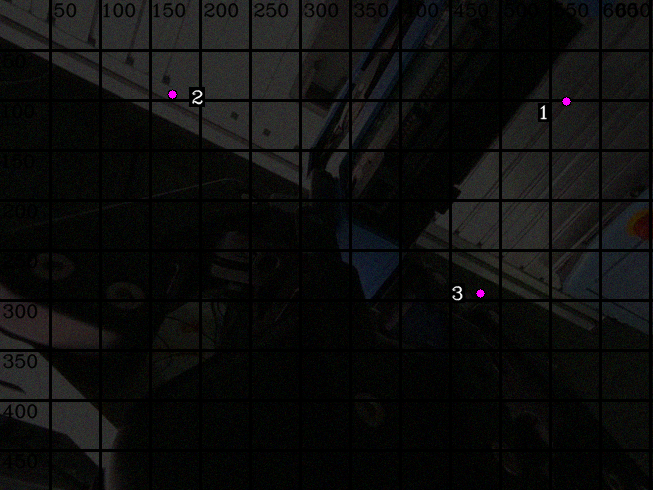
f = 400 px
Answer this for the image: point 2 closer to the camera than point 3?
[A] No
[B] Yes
[B] Yes
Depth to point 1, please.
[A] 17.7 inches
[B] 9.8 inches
[A] 17.7 inches
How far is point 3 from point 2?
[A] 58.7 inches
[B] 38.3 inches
[A] 58.7 inches
